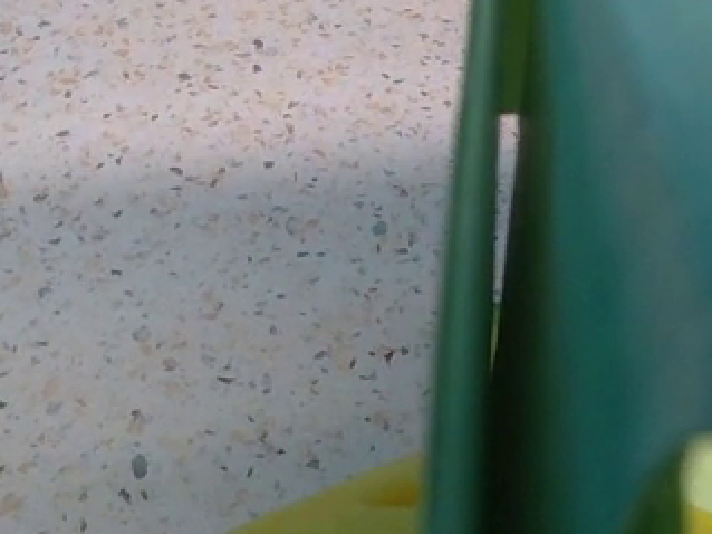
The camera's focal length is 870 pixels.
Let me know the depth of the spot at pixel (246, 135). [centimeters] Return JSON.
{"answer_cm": 26.3}
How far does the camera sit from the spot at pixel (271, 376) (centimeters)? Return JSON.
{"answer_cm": 21.8}
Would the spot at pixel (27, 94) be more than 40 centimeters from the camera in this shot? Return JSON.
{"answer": false}
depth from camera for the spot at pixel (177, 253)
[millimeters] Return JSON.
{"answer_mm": 238}
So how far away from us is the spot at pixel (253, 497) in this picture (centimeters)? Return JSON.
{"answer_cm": 20.1}
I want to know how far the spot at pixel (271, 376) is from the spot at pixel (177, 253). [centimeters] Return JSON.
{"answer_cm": 4.5}
